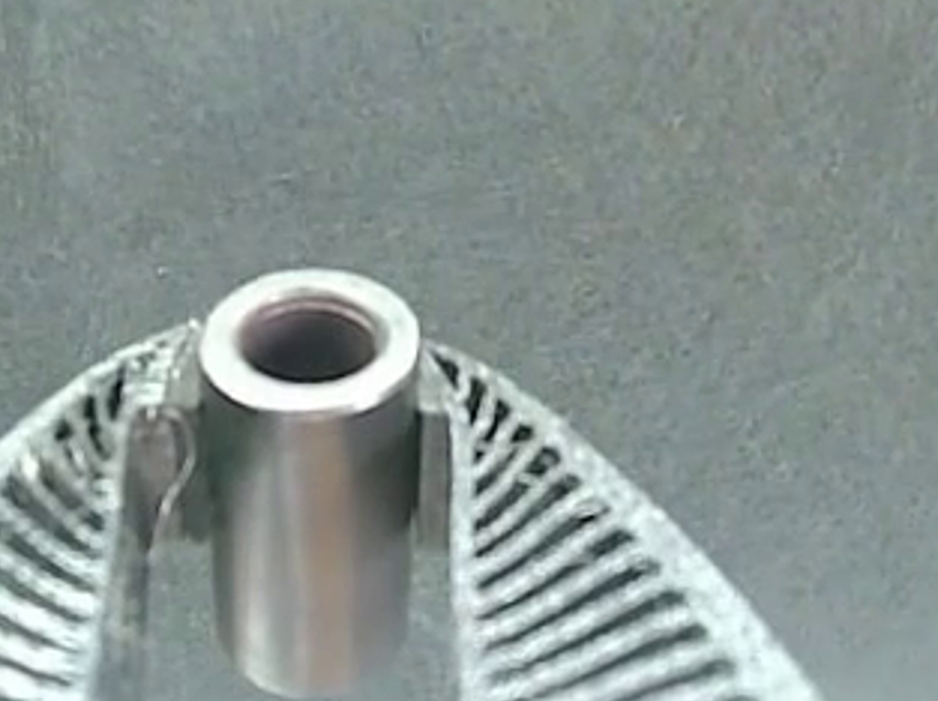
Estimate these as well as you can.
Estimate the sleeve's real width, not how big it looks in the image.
2.1 centimeters
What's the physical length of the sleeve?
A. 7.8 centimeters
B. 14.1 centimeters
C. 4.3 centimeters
C.
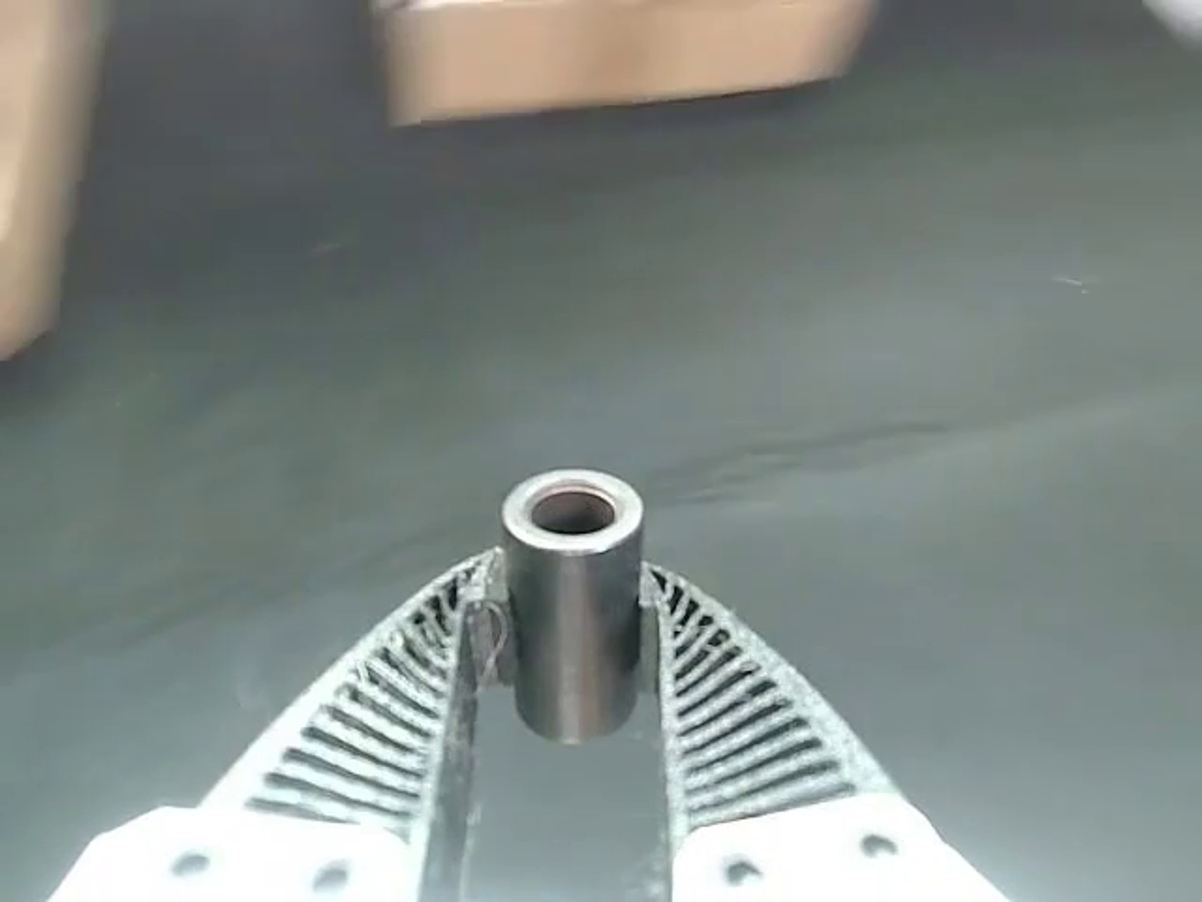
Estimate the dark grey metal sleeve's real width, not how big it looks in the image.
1.9 centimeters
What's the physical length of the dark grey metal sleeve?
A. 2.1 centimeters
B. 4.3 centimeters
B.
